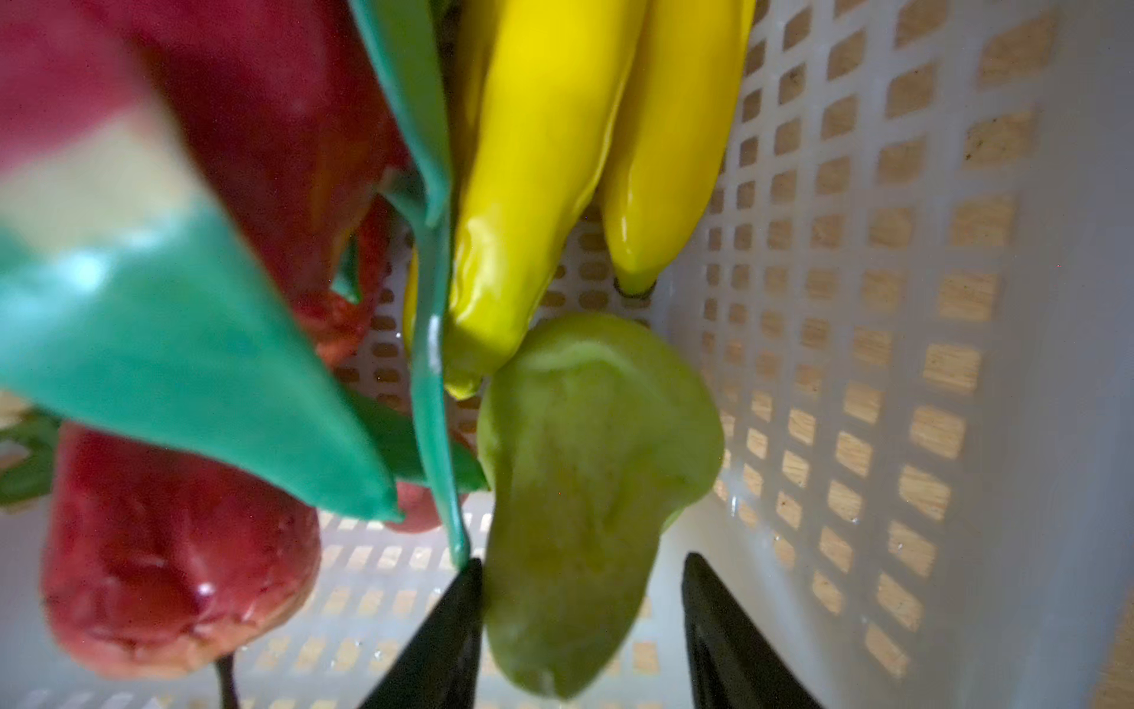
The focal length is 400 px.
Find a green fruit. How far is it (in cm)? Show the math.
Pixel: (588, 441)
Endpoints: (478, 447), (657, 550)
Span in pixels = sqrt((657 - 478)^2 + (550 - 447)^2) = 207 px
True span ≈ 4.8 cm
Distance = focal length * true span / span in pixels = 400 * 4.8 / 207 = 9.3 cm
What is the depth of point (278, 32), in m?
0.051
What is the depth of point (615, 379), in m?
0.097
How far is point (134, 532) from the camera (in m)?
0.083
